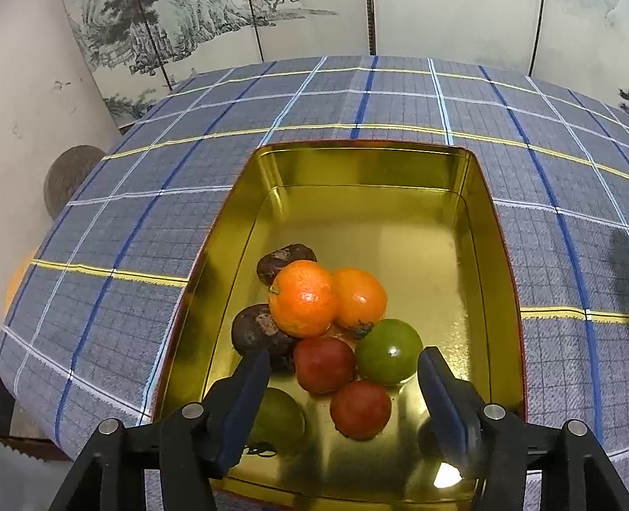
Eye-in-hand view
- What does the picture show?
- A black two-fingered gripper reaches into a shiny gold tray of round fruit on a table with a checked cloth.
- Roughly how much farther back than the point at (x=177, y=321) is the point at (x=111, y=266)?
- 109 mm
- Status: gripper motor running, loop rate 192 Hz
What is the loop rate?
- 192 Hz
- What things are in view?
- Tray, fruit, dark brown lumps, checked tablecloth, gripper fingers, painted panels
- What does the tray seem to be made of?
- It seems to be made of shiny metal.
